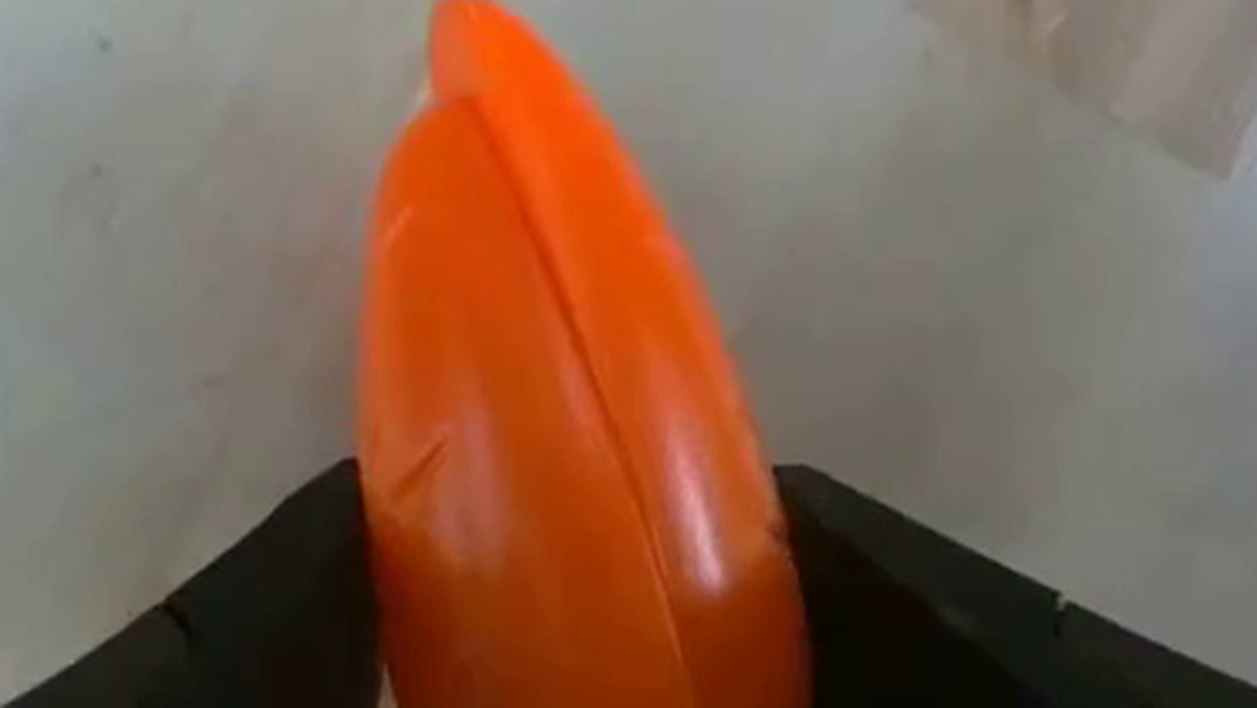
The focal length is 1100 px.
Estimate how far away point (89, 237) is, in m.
0.114
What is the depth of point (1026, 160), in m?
0.124
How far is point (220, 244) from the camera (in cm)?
11.5
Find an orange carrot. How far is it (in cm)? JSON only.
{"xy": [557, 426], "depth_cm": 8.1}
